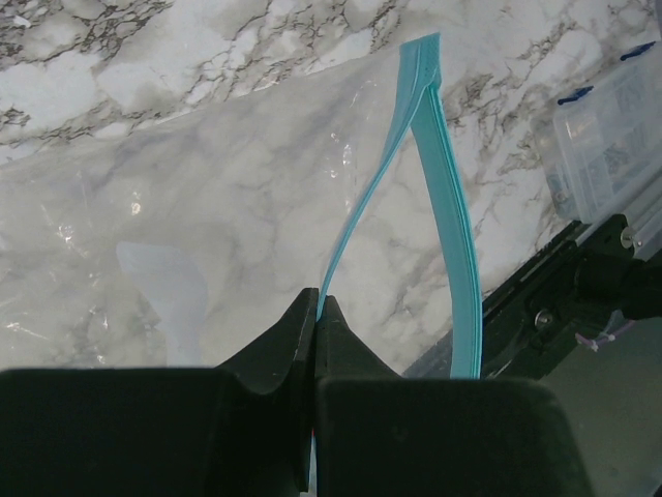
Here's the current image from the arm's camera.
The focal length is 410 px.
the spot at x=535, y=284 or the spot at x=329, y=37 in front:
the spot at x=329, y=37
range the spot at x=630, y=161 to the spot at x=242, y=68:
44.4 centimeters
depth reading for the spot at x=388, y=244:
38.7 centimeters
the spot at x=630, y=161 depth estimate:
46.5 centimeters
